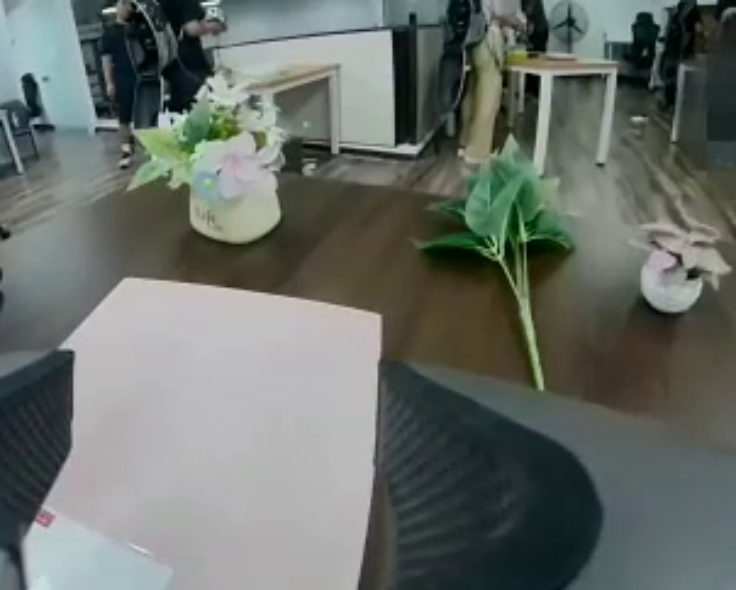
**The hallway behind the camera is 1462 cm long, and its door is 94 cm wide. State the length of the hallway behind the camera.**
1462 cm

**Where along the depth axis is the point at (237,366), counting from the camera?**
Around 0.24 meters

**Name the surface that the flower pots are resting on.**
A dark brown tabletop

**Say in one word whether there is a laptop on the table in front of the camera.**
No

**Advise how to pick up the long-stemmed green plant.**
Grip it gently by the stem so the leaves don't get crushed or bent.

